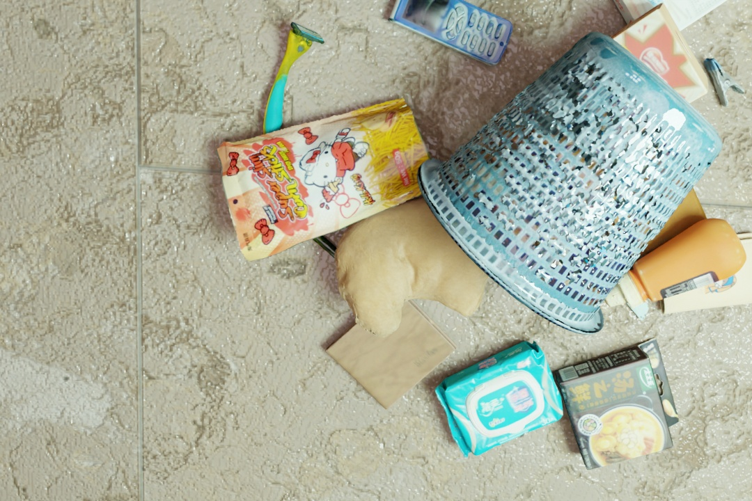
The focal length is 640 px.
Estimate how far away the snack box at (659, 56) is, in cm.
64.2
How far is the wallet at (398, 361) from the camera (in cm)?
72.0
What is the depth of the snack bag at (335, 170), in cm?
65.4
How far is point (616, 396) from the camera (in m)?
0.710
